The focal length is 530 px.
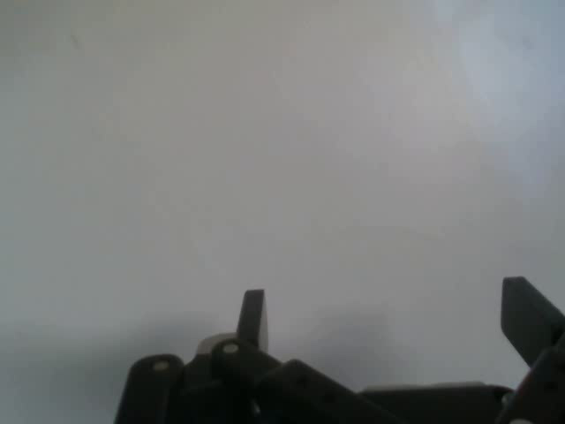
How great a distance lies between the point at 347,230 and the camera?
310 millimetres

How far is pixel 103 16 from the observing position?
0.974 ft

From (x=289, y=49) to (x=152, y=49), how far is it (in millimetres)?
77

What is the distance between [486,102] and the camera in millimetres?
319

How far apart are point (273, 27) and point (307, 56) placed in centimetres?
2.5

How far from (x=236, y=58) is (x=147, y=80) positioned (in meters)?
0.05

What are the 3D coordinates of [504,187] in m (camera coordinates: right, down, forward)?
(0.131, -0.014, 0.320)

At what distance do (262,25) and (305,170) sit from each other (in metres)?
0.09

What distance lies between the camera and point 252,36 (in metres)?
0.30

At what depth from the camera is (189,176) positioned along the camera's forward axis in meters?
0.30

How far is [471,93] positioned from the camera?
1.044 feet

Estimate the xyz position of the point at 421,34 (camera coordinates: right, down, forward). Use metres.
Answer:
(0.081, -0.104, 0.315)

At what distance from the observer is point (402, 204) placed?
1.029 feet

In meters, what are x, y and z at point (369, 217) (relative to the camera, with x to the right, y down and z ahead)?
(0.050, 0.004, 0.312)

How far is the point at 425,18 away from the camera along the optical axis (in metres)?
0.32

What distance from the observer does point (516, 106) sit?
0.32m

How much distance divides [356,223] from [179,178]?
104 mm

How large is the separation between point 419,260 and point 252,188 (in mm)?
107
